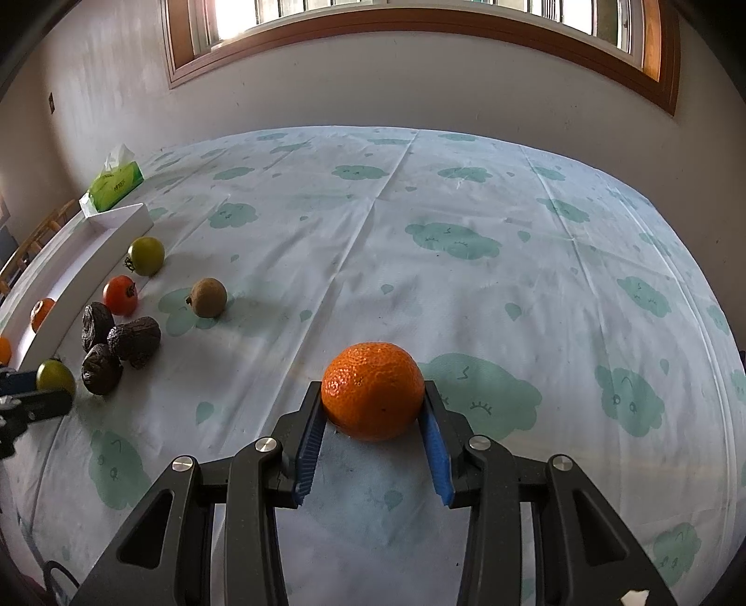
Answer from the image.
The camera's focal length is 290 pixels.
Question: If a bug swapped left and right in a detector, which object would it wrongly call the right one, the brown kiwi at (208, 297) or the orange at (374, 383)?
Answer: the brown kiwi

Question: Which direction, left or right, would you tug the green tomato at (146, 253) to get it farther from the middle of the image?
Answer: left

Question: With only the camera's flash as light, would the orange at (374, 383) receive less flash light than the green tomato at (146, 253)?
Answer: no

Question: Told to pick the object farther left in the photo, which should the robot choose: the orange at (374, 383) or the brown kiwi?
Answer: the brown kiwi

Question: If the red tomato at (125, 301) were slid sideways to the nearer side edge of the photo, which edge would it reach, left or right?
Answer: left

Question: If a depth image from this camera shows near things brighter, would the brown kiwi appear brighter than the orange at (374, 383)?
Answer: no

